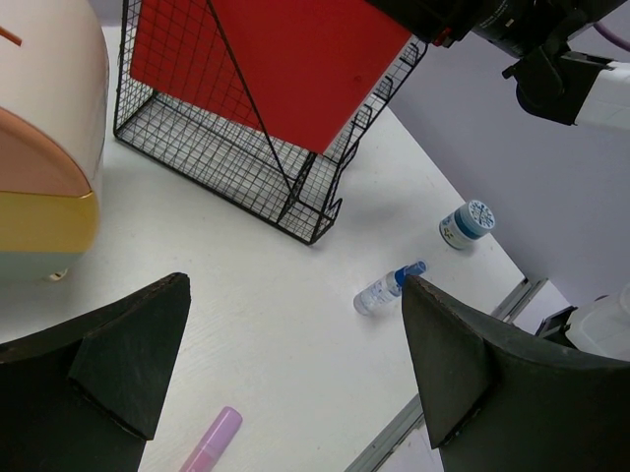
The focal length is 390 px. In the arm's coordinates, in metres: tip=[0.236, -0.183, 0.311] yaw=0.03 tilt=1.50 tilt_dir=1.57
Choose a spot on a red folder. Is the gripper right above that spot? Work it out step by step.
Red folder: at (311, 56)
Going straight down, the gripper lands at: (163, 415)
Error right in the picture: about 0.044 m
Error up in the picture: about 0.309 m
Picture right, in the arm's axes = (cos(yaw), sin(yaw)) = (cos(0.03), sin(0.03)) = (1.000, 0.030)
Picture up, in the arm's axes = (-sin(yaw), cos(yaw)) = (-0.030, 1.000)
Move = error right * picture right + error up * picture up = 0.044 * (1.000, 0.030) + 0.309 * (-0.030, 1.000) = (0.035, 0.310) m
Goal = tip + move = (0.236, -0.183) + (0.035, 0.310) = (0.271, 0.127) m
Distance to move = sqrt(0.035^2 + 0.310^2) = 0.312 m
Lined up (within 0.02 m)? 0.312 >= 0.02, so no
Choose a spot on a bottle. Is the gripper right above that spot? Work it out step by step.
Bottle: at (386, 289)
Going straight down, the gripper lands at: (163, 415)
Error right in the picture: about 0.225 m
Error up in the picture: about 0.154 m
Picture right, in the arm's axes = (cos(yaw), sin(yaw)) = (cos(0.03), sin(0.03)) = (1.000, 0.030)
Picture up, in the arm's axes = (-sin(yaw), cos(yaw)) = (-0.030, 1.000)
Move = error right * picture right + error up * picture up = 0.225 * (1.000, 0.030) + 0.154 * (-0.030, 1.000) = (0.220, 0.161) m
Goal = tip + move = (0.236, -0.183) + (0.220, 0.161) = (0.456, -0.022) m
Distance to move = sqrt(0.220^2 + 0.161^2) = 0.273 m
Lined up (within 0.02 m)? 0.273 >= 0.02, so no
